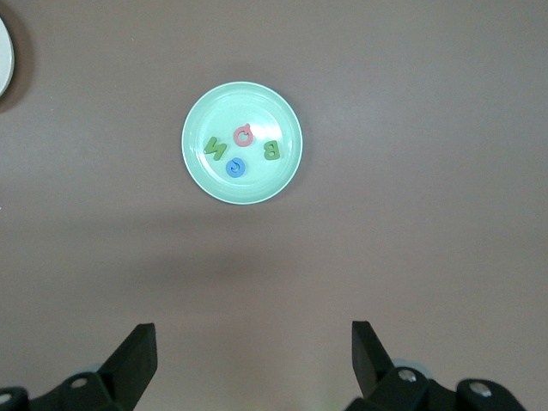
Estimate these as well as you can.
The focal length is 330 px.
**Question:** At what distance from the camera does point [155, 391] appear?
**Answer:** approx. 62.8 centimetres

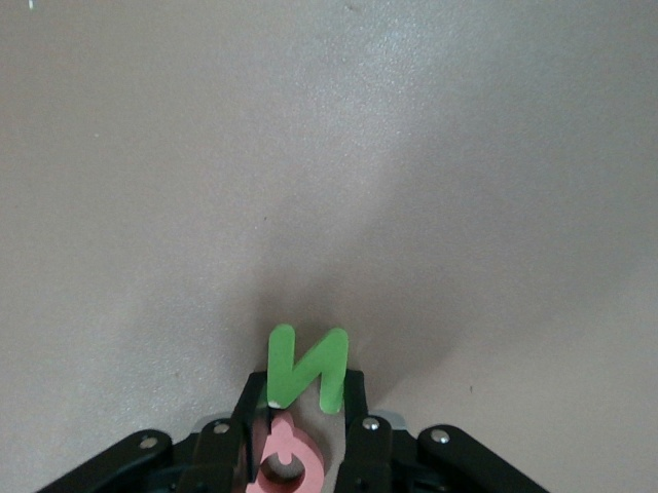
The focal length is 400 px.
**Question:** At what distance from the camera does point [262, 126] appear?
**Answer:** approx. 15.1 centimetres

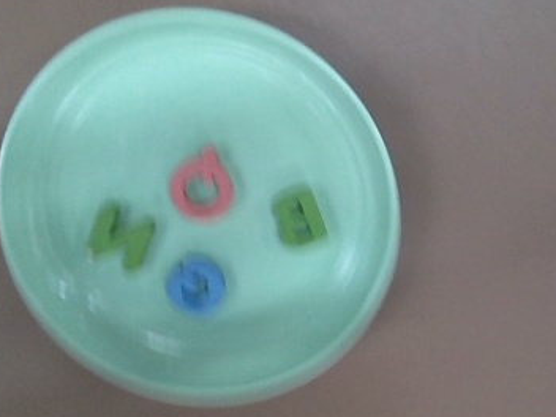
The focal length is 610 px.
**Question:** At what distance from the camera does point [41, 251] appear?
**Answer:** approx. 32.8 centimetres

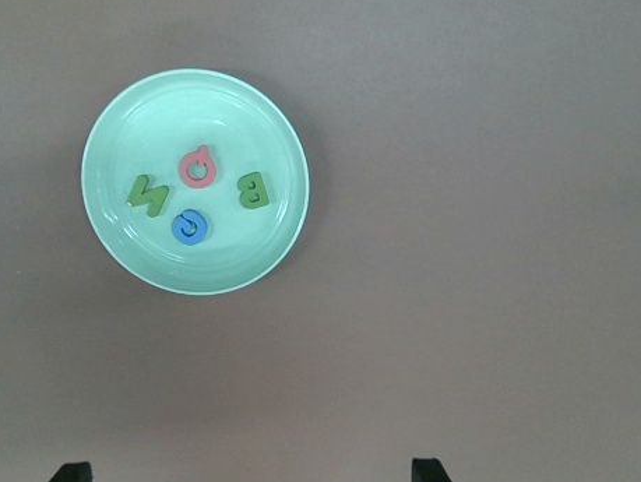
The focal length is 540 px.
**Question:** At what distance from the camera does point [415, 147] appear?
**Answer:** approx. 49.5 centimetres

